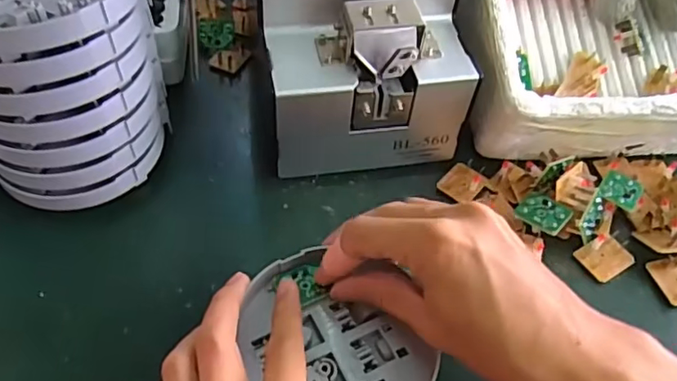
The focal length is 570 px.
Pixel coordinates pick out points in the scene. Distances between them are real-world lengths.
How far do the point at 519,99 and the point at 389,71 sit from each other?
0.255 feet

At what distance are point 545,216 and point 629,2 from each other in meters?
0.18

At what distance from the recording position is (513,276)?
0.25 meters

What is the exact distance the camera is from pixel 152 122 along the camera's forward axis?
1.155 ft

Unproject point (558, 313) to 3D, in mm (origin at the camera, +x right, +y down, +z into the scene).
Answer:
(94, 52, 243)

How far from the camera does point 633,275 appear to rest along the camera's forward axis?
13.68 inches

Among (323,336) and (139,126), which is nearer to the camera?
(323,336)

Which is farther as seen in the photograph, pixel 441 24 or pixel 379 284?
pixel 441 24

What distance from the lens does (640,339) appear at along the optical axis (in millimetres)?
251

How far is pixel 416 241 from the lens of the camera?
0.25 meters

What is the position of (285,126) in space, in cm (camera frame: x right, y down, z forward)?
(-3.1, -3.8, 33.6)

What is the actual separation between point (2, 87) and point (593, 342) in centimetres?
31.0

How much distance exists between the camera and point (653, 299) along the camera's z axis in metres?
0.34

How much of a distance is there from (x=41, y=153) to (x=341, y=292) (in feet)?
0.62

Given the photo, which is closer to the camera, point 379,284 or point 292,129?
point 379,284

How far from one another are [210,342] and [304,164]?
14.1 cm

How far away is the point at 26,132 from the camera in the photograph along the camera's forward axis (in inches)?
12.48

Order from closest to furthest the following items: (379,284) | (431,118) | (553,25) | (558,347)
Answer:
(558,347), (379,284), (431,118), (553,25)

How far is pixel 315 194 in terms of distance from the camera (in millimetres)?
375

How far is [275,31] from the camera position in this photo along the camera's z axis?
1.135 ft

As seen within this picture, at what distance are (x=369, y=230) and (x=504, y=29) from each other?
167 millimetres

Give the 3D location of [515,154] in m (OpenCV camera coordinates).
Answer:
(0.120, -0.024, 0.387)

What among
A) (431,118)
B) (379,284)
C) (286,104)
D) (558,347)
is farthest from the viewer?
(431,118)
